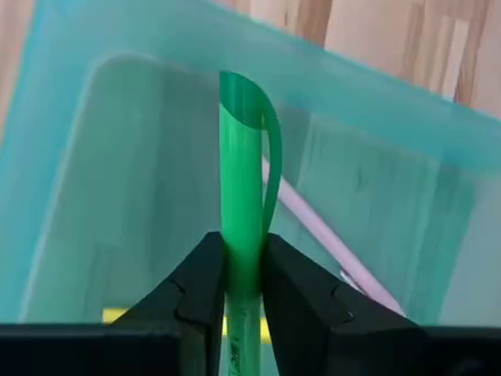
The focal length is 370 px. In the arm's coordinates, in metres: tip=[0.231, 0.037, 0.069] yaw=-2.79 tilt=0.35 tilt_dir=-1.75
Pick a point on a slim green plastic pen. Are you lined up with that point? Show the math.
Slim green plastic pen: at (240, 186)
Where the gripper would land: (205, 216)
Gap right in the picture ≈ -0.006 m (measured parallel to the ground, though from here the point appears right of the landing spot)
Gap up in the picture ≈ 0.020 m
Picture right, in the arm's axes = (cos(yaw), sin(yaw)) = (cos(-2.79), sin(-2.79)) = (-0.939, -0.344)
Picture up, in the arm's axes = (-sin(yaw), cos(yaw)) = (0.344, -0.939)
Move = gap right × picture right + gap up × picture up = -0.006 × (-0.939, -0.344) + 0.020 × (0.344, -0.939) = (0.013, -0.017) m
New position = tip + move = (0.231, 0.037) + (0.013, -0.017) = (0.244, 0.020) m
Distance to move = √(0.013² + (-0.017)²) = 0.021 m
Lined up (within 0.02 m)? 0.021 ≥ 0.02, so no
